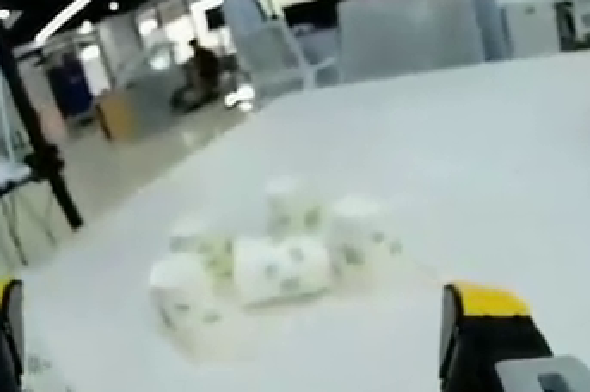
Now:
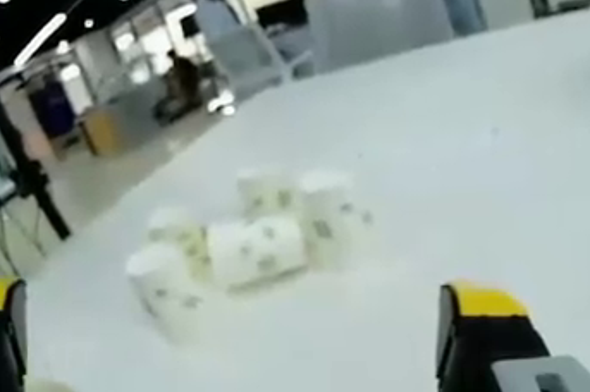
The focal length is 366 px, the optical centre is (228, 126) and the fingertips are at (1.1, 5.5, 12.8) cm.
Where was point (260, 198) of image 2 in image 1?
[288, 217]
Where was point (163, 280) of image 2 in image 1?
[186, 295]
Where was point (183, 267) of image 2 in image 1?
[205, 281]
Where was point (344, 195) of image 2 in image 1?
[376, 223]
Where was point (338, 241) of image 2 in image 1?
[366, 269]
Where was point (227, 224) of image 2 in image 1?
[254, 240]
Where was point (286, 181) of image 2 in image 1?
[314, 200]
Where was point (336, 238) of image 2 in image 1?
[364, 266]
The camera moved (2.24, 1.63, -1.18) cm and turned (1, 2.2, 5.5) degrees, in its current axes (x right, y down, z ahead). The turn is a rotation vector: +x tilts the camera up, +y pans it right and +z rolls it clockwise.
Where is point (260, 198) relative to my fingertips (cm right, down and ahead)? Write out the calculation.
Same point in image 1: (288, 217)
Lens distortion: too large to triangulate
Depth ≈ 37.1 cm
Right of the camera = (x - centre x) × depth / focal length = (260 - 228) × 37.1 / 366 = 3.2 cm
Down from the camera = (y - centre y) × depth / focal length = (198 - 126) × 37.1 / 366 = 7.3 cm
Offset = (right, down, depth) - fingertips = (3.2, 7.3, 37.1) - (1.1, 5.5, 12.8) = (2.1, 1.8, 24.3) cm
Between the fingers? no
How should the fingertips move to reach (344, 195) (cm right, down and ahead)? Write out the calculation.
Same point in image 1: (376, 223)
Lens distortion: too large to triangulate
Depth ≈ 28.5 cm
Right of the camera ≈ 9.5 cm
Down from the camera ≈ 5.6 cm
Offset = (right, down, depth) - fingertips = (9.5, 5.6, 28.5) - (1.1, 5.5, 12.8) = (8.4, 0.1, 15.7) cm
Between the fingers? no
